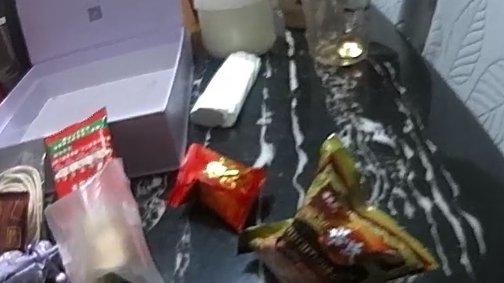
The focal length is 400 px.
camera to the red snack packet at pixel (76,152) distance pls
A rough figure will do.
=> ~283 mm
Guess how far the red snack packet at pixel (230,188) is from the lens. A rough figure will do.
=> ~270 mm
